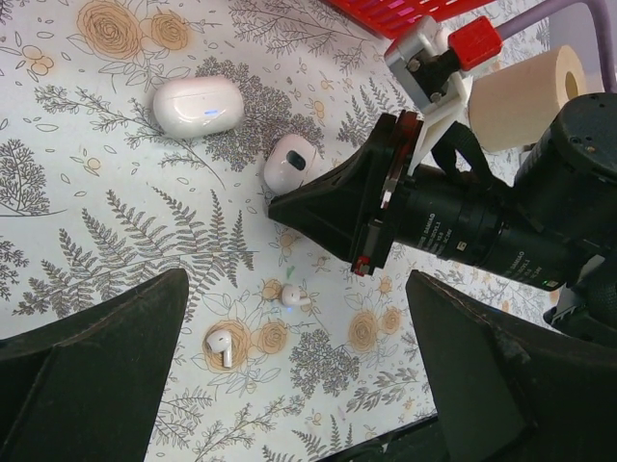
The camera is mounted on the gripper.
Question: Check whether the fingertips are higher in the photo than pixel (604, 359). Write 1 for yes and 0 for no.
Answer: 1.

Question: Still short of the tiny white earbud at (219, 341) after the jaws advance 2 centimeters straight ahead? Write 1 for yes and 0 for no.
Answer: 1

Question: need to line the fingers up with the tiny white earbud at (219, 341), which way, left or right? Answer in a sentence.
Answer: Relative to my fingers, the tiny white earbud at (219, 341) is on my left.

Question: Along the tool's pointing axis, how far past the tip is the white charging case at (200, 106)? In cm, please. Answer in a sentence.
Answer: Along the gripper's pointing direction, the white charging case at (200, 106) lies ahead of the fingertips by 15.2 centimeters.

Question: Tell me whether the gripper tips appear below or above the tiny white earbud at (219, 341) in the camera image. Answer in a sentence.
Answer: In the camera image, the gripper tips are above the tiny white earbud at (219, 341).

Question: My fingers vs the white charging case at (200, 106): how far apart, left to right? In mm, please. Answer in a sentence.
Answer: With respect to the gripper tips, the lateral displacement of the white charging case at (200, 106) is 69 millimeters left.

